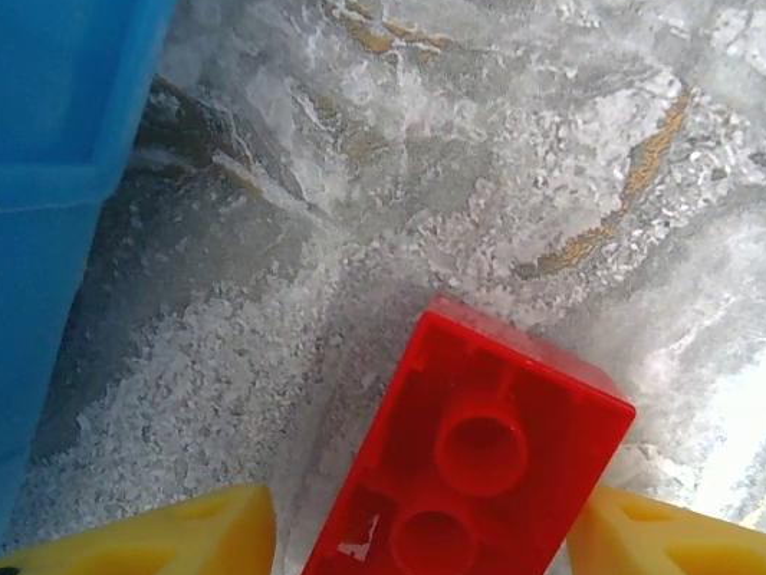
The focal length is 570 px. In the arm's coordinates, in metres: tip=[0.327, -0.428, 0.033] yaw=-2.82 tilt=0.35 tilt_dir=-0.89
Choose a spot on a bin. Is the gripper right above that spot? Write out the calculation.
Bin: at (17, 174)
Spot straight below the gripper: (420, 516)
Error right in the image: about -0.041 m
Error up in the image: about 0.053 m
Image right, in the arm's axes = (cos(yaw), sin(yaw)) = (cos(-2.82), sin(-2.82)) = (-0.949, -0.316)
Image up, in the arm's axes = (-sin(yaw), cos(yaw)) = (0.316, -0.949)
Move = error right * image right + error up * image up = -0.041 * (-0.949, -0.316) + 0.053 * (0.316, -0.949) = (0.056, -0.037) m
Target = tip + move = (0.327, -0.428) + (0.056, -0.037) = (0.383, -0.465) m
Distance to move = sqrt(0.056^2 + (-0.037)^2) = 0.067 m
Lined up (within 0.02 m)? 0.067 >= 0.02, so no
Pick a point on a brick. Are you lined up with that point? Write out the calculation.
Brick: at (454, 513)
Spot straight below the gripper: (420, 516)
Error right in the image: about 0.007 m
Error up in the image: about 0.006 m
Image right, in the arm's axes = (cos(yaw), sin(yaw)) = (cos(-2.82), sin(-2.82)) = (-0.949, -0.316)
Image up, in the arm's axes = (-sin(yaw), cos(yaw)) = (0.316, -0.949)
Move = error right * image right + error up * image up = 0.007 * (-0.949, -0.316) + 0.006 * (0.316, -0.949) = (-0.005, -0.008) m
Target = tip + move = (0.327, -0.428) + (-0.005, -0.008) = (0.322, -0.436) m
Distance to move = sqrt((-0.005)^2 + (-0.008)^2) = 0.009 m
Lined up (within 0.02 m)? 0.009 < 0.02, so yes
